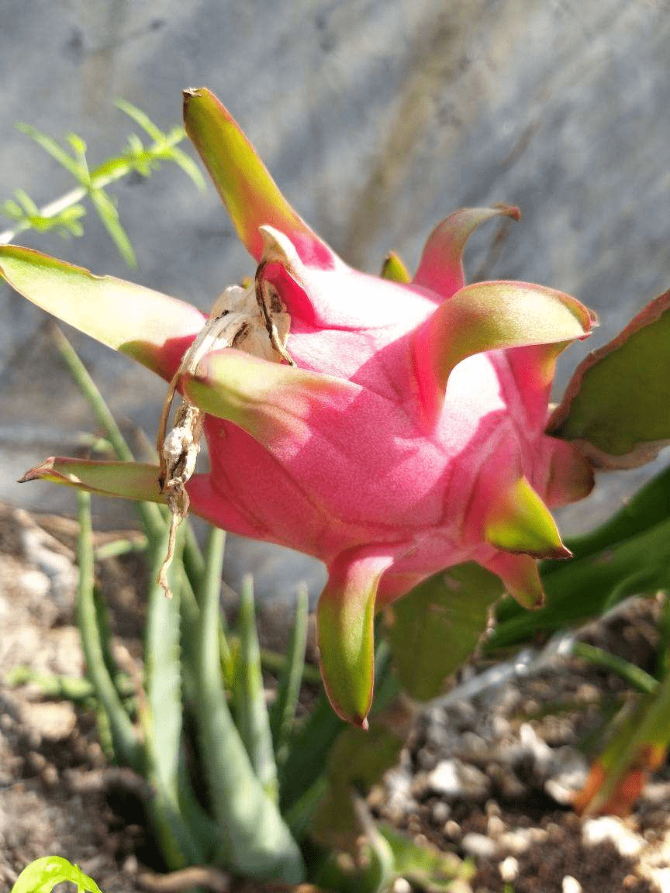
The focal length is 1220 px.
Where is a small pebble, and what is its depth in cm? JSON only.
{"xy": [612, 835], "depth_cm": 50.5}
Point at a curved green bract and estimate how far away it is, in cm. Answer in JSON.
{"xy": [245, 178], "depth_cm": 31.4}
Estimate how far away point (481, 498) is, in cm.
31.1
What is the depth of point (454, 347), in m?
0.299
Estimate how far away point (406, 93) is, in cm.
52.1
